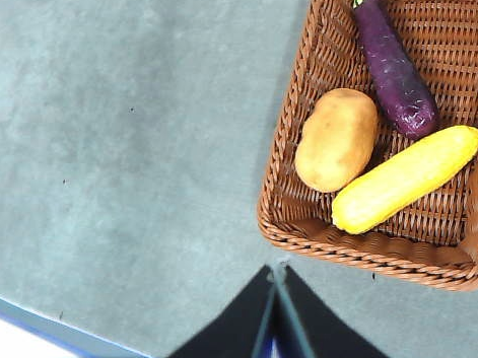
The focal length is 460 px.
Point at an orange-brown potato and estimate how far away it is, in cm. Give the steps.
Location: (337, 138)
Edge pixels: (321, 192), (353, 89)
Apparent size = √((353 − 321)² + (192 − 89)²) = 108 px
Real size ≈ 8.9 cm
Depth = focal length × real size / apparent size = 460 × 8.9 / 108 = 37.9 cm
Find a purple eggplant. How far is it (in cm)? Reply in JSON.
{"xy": [393, 72], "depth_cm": 38.1}
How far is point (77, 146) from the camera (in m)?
0.554
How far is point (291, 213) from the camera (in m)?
0.393
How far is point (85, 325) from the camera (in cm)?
48.9
